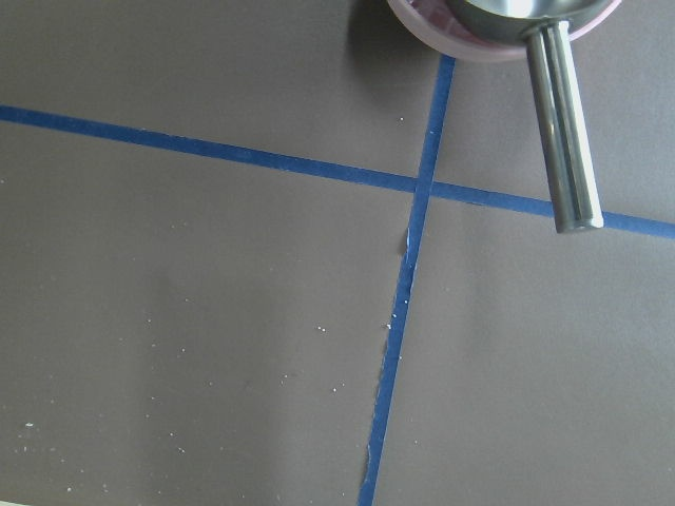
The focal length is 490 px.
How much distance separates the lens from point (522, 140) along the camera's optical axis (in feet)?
1.063

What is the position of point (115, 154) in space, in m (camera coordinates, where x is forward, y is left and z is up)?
(0.321, 0.147, 0.064)

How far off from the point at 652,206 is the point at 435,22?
0.199 m

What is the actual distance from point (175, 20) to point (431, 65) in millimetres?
170

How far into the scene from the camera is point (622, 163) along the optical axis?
0.325m

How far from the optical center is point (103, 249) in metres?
0.324

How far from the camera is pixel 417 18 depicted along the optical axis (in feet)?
0.829

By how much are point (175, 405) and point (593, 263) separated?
0.975 ft

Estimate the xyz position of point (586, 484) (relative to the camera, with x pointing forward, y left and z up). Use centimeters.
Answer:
(33.4, -17.0, -16.0)

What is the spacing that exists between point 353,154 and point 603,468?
27.4cm

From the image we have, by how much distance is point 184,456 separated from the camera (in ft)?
1.084

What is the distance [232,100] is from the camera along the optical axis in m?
0.320

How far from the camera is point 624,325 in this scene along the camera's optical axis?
0.330m

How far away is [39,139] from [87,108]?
3.8cm

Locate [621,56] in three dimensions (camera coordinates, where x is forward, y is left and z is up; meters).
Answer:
(0.322, -0.188, 0.130)

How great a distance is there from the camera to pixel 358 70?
1.051 ft

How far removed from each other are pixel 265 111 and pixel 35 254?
180mm

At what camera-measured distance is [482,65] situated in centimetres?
32.2
